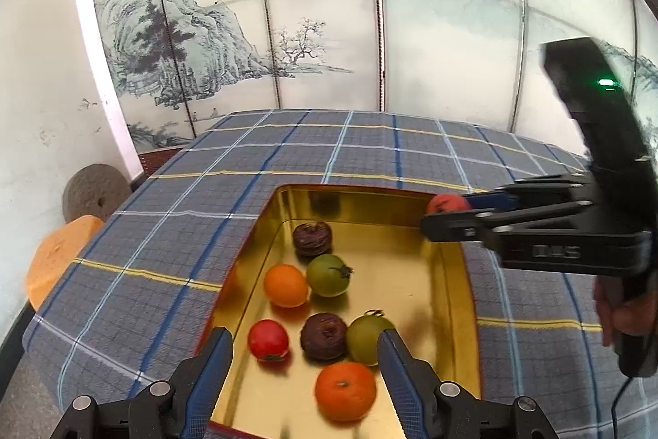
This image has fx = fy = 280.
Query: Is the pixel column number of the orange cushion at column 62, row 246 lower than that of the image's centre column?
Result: yes
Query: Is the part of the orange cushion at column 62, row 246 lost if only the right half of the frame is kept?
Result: yes
